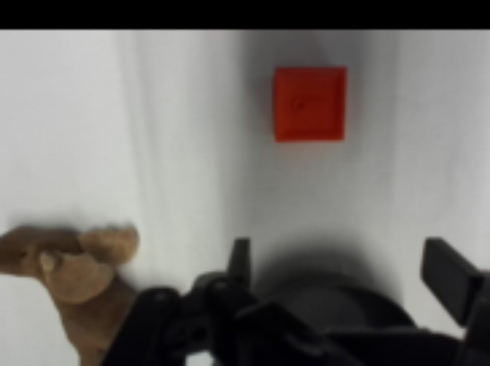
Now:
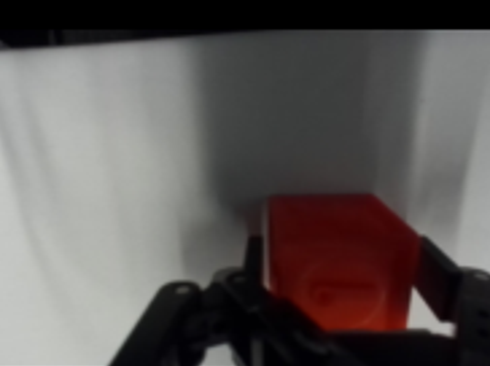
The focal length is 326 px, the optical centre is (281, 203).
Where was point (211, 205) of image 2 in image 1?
[241, 81]
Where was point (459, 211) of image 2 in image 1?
[385, 85]
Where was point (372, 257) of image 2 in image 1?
[322, 76]
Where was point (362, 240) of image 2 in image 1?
[317, 69]
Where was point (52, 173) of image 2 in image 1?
[156, 61]
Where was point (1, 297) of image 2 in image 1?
[120, 139]
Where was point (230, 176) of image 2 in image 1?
[252, 62]
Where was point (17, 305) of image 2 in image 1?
[128, 145]
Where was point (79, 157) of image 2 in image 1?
[171, 51]
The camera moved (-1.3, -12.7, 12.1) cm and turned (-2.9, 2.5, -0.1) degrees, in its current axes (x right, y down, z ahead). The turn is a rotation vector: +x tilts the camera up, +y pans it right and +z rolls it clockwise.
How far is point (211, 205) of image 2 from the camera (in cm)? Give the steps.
Same point in image 1: (241, 81)
Lens distortion: small
Without the rotation = (241, 81) rotated by (2.9, -2.5, 0.1) degrees = (226, 61)
Shift in y = 61 - 205 = -144 px
Pixels from centre = 61 - 203 = -142 px
Depth = (focal length * move down - pixels from centre * move ahead) / shift = (326 * (-12.7) - (-142) * 12.1) / (-144) = (-4140.2 - (-1718.2)) / (-144) = -2422 / (-144) = 16.8 cm
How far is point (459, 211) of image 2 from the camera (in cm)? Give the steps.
Same point in image 1: (385, 85)
Lens distortion: small
Without the rotation = (385, 85) rotated by (2.9, -2.5, 0.1) degrees = (372, 68)
Shift in y = 68 - 211 = -143 px
Pixels from centre = 68 - 203 = -135 px
Depth = (focal length * move down - pixels from centre * move ahead) / shift = (326 * (-12.7) - (-135) * 12.1) / (-143) = (-4140.2 - (-1633.5)) / (-143) = -2506.7 / (-143) = 17.5 cm
